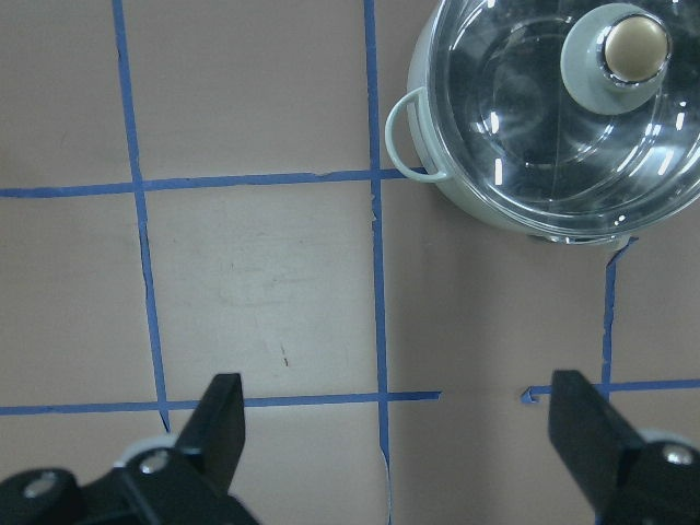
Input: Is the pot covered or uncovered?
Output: The pot is covered with a lid.
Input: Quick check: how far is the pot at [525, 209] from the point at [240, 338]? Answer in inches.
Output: 12.6
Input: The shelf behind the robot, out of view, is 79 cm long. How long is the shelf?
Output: The shelf is 79 cm long.
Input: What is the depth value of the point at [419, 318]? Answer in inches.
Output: 21.1
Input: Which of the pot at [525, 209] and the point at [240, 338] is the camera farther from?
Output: point at [240, 338]
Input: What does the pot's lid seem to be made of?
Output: Clear glass
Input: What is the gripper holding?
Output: Nothing
